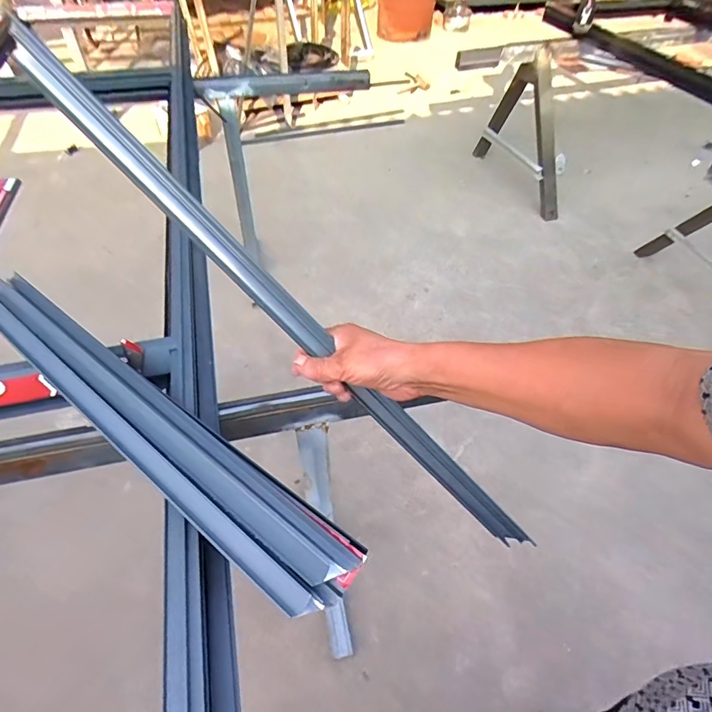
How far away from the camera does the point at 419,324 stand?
1.94m

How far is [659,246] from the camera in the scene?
85.15 inches

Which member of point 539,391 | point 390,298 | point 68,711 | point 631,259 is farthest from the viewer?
point 631,259

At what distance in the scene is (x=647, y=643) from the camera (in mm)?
1142

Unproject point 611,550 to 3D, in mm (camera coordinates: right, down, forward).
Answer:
(736, 560, 1304)

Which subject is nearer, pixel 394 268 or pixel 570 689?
pixel 570 689

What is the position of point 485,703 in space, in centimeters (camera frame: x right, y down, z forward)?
(32.0, 85.9, 112.2)

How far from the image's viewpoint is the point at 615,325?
6.294ft

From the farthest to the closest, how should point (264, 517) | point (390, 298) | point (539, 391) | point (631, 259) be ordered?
1. point (631, 259)
2. point (390, 298)
3. point (264, 517)
4. point (539, 391)

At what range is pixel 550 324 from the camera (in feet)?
6.36

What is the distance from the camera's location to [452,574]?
4.305 ft

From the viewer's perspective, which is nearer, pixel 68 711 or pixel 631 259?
pixel 68 711

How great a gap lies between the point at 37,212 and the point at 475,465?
227.1 centimetres

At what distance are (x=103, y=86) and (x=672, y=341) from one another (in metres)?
2.22

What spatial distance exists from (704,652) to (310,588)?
1198 mm

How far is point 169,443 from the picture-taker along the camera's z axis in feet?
1.70

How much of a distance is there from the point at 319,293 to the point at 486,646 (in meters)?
1.32

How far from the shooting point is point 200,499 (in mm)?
480

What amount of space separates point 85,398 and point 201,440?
6.25 inches

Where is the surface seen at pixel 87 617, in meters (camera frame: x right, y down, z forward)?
(-0.691, 0.673, 1.171)

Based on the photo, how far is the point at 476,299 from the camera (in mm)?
2005

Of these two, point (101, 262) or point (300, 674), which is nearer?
point (300, 674)

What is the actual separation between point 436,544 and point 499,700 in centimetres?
38.9
